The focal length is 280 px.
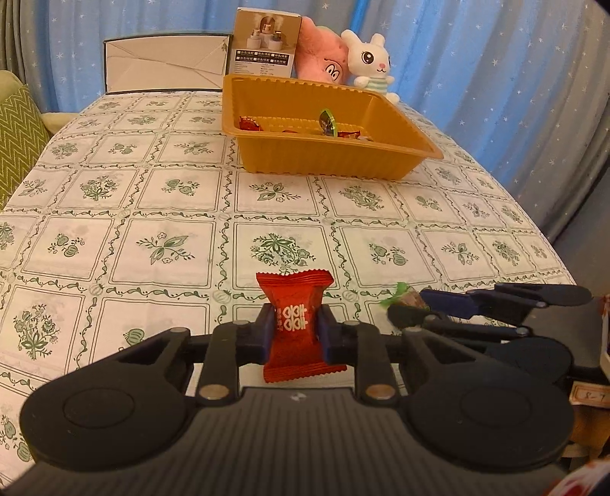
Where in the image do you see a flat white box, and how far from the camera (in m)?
(164, 65), 0.442 m

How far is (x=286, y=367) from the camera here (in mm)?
136

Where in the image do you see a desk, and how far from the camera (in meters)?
[153,198], 0.255 meters

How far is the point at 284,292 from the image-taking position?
148 mm

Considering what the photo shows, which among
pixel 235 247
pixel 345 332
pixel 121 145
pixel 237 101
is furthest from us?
pixel 237 101

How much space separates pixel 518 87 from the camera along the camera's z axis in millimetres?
665

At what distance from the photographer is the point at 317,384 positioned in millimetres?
162

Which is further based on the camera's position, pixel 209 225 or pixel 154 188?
pixel 154 188

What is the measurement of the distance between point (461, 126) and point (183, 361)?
1.051m

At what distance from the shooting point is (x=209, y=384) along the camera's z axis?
62 mm

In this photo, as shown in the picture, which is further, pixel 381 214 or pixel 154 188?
pixel 381 214

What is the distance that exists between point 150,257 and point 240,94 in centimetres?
30.0

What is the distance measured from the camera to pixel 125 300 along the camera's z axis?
0.177 m

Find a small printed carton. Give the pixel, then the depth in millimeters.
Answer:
(267, 42), 469 millimeters

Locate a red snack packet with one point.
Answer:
(296,324)

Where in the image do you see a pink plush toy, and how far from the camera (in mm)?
[324, 53], 516 mm

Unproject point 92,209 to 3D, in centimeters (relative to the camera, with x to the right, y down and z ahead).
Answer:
(-20.5, -3.2, 22.9)

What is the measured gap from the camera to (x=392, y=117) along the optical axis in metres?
0.402

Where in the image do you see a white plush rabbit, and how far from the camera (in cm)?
(370, 61), 50.3 cm

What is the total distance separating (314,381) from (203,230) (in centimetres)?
15.6

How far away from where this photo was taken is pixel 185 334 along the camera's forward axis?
8.8 centimetres

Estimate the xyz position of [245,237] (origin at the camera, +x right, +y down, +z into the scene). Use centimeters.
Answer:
(-4.5, -0.4, 24.4)

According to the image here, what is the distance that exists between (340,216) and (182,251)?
6.22 inches
